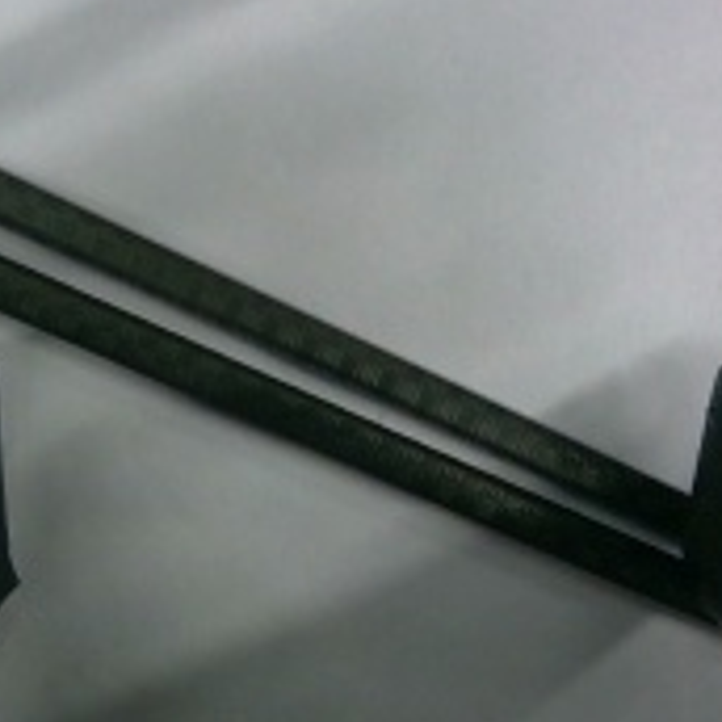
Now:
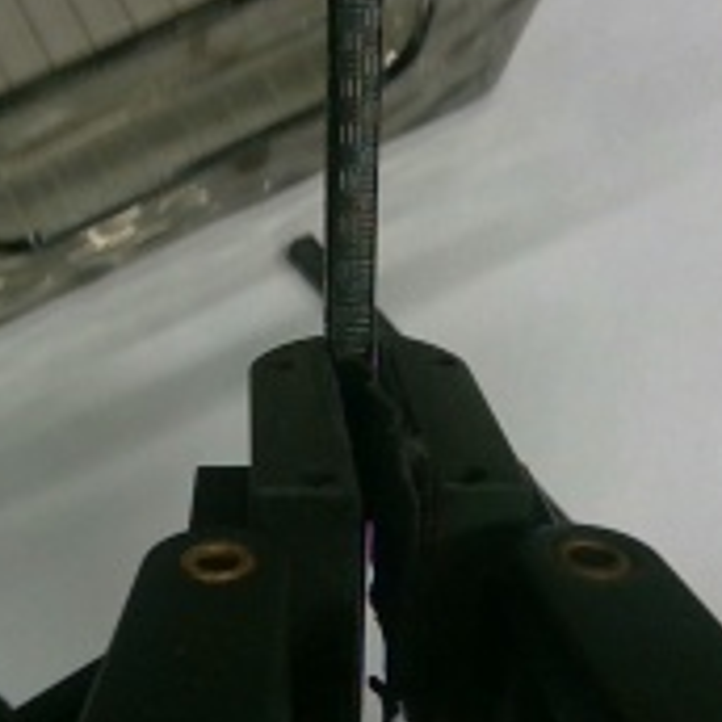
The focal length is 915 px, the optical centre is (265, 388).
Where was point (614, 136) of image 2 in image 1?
out of view
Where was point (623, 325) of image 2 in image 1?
out of view
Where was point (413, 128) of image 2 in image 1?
out of view
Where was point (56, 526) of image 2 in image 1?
out of view
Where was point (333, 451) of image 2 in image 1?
on the gripper
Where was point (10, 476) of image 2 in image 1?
out of view
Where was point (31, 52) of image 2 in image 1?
out of view
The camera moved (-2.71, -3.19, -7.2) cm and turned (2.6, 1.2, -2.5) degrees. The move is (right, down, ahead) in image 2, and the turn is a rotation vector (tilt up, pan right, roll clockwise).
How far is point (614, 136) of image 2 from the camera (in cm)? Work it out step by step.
In image 1: out of view, so can't triangulate
Depth ≈ 20.4 cm
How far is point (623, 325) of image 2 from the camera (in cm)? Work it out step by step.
In image 1: out of view, so can't triangulate
Depth ≈ 19.5 cm
